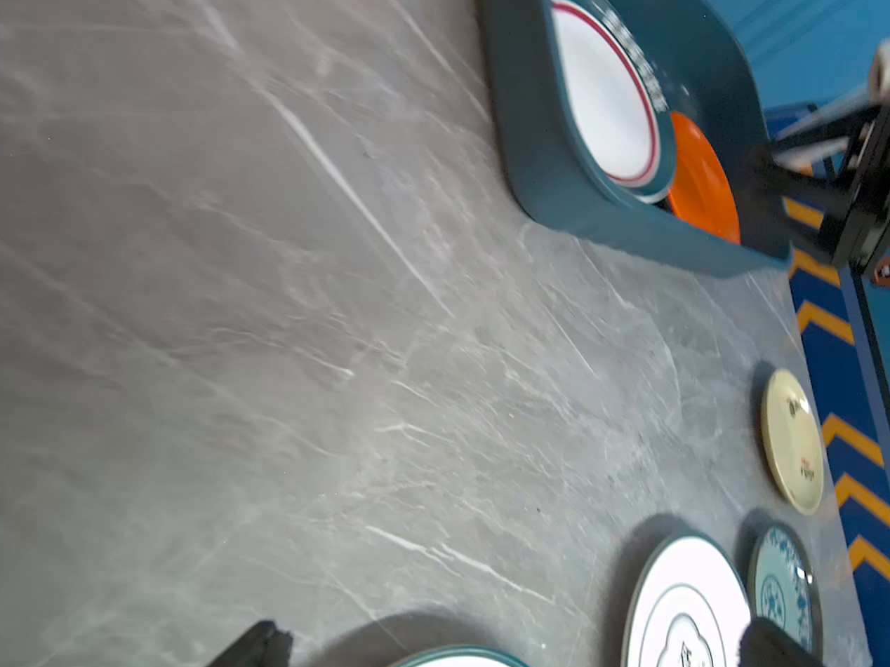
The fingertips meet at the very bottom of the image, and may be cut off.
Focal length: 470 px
- The plastic bin seen at column 566, row 194, left of the hand or right of it?
- Right.
- How much higher or lower than the tool line is the plastic bin seen at column 566, row 194, as seen by the wrist camera?
- 5.2 cm up.
- Determine the axial distance between the fingertips and the plastic bin seen at column 566, row 194.
- 24.2 cm.
